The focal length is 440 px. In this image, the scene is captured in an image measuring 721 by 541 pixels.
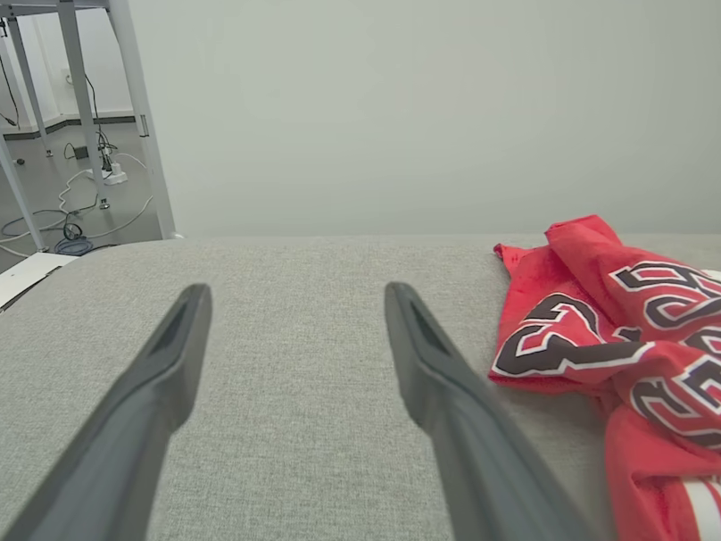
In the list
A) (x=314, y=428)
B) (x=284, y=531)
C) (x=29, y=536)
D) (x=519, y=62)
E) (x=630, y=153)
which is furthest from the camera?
(x=630, y=153)

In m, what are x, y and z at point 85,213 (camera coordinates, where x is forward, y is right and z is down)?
(1.490, -1.037, -0.218)

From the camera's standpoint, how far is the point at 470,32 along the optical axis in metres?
0.61

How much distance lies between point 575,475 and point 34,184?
2298 millimetres

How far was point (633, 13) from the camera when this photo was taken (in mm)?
606

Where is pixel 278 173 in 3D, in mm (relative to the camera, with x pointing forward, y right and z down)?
(701, -133, -160)

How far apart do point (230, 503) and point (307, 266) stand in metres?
0.24

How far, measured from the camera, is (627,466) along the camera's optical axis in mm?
203

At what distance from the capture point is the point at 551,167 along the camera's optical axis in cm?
71.0

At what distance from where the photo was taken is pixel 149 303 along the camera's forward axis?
36.1 cm

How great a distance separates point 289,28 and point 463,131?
0.29 meters

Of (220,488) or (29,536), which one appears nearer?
(29,536)

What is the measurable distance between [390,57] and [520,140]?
0.23 metres

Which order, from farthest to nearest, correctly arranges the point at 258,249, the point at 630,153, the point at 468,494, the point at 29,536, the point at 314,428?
the point at 630,153 → the point at 258,249 → the point at 314,428 → the point at 468,494 → the point at 29,536

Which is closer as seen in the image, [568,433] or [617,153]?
[568,433]

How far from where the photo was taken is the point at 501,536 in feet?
0.20

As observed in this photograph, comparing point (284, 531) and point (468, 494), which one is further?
point (284, 531)

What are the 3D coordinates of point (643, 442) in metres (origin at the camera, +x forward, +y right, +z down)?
(0.211, 0.122, 0.075)

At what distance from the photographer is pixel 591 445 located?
257 mm

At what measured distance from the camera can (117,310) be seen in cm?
35.3

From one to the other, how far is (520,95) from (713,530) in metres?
0.58

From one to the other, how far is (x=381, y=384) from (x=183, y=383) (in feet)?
0.72

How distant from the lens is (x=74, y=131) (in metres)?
2.53
